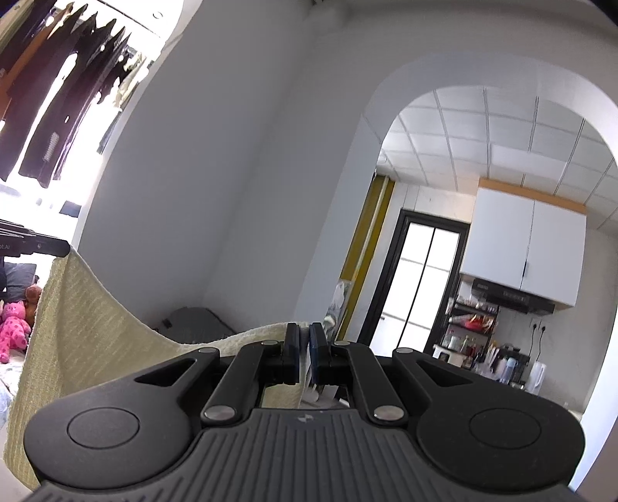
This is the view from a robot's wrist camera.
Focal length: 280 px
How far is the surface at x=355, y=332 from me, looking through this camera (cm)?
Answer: 260.8
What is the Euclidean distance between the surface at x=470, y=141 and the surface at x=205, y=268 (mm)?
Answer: 1817
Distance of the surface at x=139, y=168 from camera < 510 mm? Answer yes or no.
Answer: No.
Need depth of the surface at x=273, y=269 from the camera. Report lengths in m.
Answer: 1.071
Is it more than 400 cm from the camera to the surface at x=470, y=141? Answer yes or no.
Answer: No.
